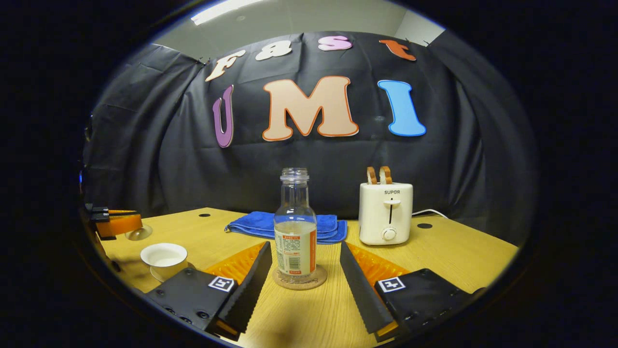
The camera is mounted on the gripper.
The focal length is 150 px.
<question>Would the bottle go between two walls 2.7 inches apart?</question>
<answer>yes</answer>
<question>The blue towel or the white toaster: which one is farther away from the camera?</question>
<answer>The blue towel is further away.</answer>
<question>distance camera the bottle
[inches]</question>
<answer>It's 7.4 inches away.</answer>
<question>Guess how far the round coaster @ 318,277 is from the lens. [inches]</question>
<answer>The camera is 8.2 inches from the round coaster @ 318,277.</answer>
